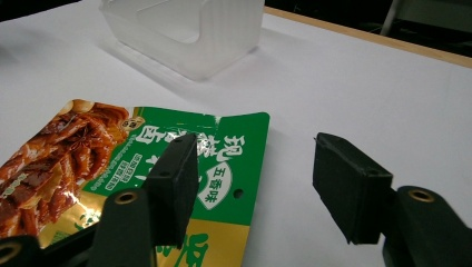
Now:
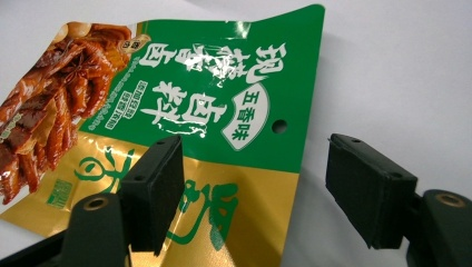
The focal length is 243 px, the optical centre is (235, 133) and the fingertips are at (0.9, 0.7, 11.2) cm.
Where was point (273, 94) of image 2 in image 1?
[235, 170]
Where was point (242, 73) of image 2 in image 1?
[213, 154]
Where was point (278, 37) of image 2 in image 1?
[239, 130]
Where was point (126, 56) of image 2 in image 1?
[125, 133]
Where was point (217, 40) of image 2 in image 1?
[196, 127]
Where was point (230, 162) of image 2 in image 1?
[203, 218]
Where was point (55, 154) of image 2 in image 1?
[57, 209]
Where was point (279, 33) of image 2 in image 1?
[240, 128]
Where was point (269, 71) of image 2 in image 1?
[233, 154]
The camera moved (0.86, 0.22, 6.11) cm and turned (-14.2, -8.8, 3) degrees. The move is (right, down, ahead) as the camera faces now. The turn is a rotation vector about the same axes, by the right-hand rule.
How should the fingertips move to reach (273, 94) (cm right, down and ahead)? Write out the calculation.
Same point in image 1: (235, 170)
Lens distortion: small, but the parallax is too slight for a reliable depth
Estimated depth ≈ 12.9 cm
Right of the camera = (x - centre x) · depth / focal length = (273 - 235) · 12.9 / 243 = 2.0 cm
Down from the camera = (y - centre y) · depth / focal length = (94 - 133) · 12.9 / 243 = -2.1 cm
From the fingertips = (right, down, depth) - fingertips = (2.0, -2.1, 12.9) - (0.9, 0.7, 11.2) = (1.1, -2.8, 1.7) cm
Between the fingers? no
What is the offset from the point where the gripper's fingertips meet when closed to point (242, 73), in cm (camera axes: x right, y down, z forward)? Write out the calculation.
Same point in image 1: (213, 154)
Lens distortion: small
Corrected for the turn = (213, 154) rotated by (14.2, 8.8, -3) degrees = (250, 93)
Shift in y = 93 - 73 = 20 px
Pixels from centre = 93 - 133 = -40 px
Depth = (focal length · move down - pixels from centre · move ahead) / shift = (243 · 0.22 - (-40) · 6.11) / 20 = (53.46 - (-244.4)) / 20 = 297.86 / 20 = 14.9 cm
Right of the camera = (x - centre x) · depth / focal length = (242 - 235) · 14.9 / 243 = 0.4 cm
Down from the camera = (y - centre y) · depth / focal length = (73 - 133) · 14.9 / 243 = -3.7 cm
From the fingertips = (right, down, depth) - fingertips = (0.4, -3.7, 14.9) - (0.9, 0.7, 11.2) = (-0.5, -4.4, 3.7) cm
Between the fingers? no
